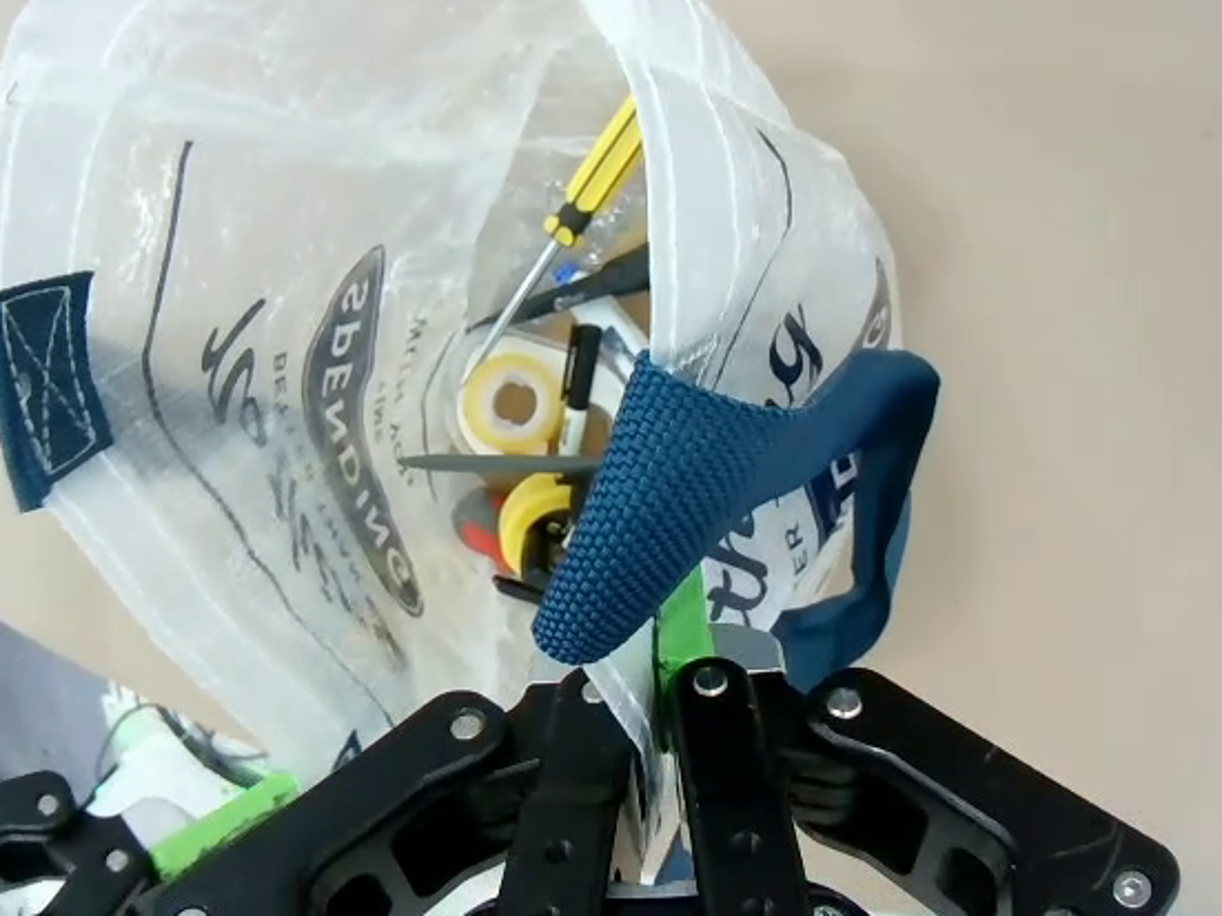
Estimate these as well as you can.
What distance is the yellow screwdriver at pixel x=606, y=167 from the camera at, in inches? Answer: About 13.5 inches.
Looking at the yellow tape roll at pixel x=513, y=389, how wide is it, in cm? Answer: About 4.8 centimeters across.
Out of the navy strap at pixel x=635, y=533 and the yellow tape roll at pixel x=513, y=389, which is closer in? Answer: Pretty sure it's the navy strap.
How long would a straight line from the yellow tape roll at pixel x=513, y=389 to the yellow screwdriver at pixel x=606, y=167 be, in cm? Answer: It's about 11.6 centimeters.
